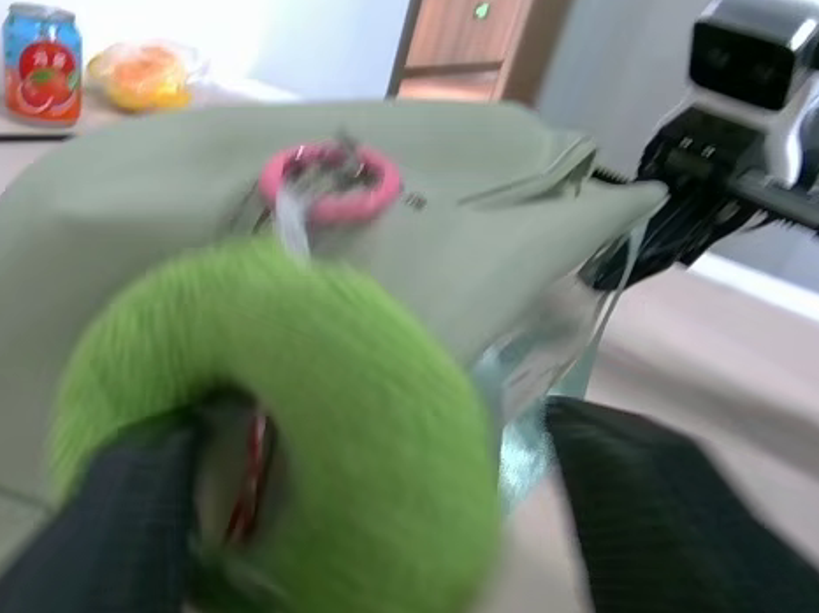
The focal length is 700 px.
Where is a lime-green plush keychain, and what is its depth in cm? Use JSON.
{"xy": [371, 568], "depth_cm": 8.1}
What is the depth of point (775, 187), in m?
0.30
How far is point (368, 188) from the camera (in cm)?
12.5
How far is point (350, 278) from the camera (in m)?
0.09
